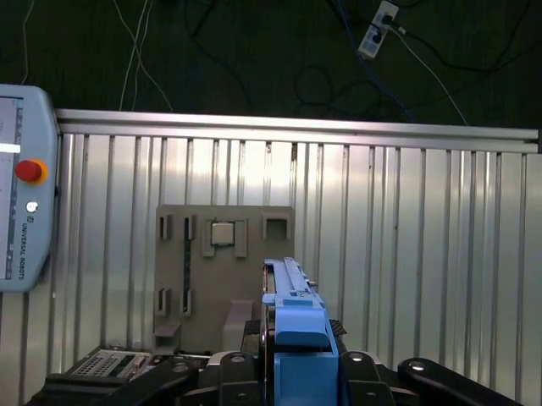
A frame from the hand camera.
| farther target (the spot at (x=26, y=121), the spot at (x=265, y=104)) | spot at (x=265, y=104) |
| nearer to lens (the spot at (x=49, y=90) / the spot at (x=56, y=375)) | spot at (x=56, y=375) |
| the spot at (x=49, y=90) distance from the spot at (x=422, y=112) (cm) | 153 |
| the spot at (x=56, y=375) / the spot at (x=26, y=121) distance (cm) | 35 |
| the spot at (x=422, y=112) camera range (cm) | 138 |
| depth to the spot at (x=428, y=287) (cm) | 52 |
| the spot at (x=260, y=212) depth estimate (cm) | 50 |
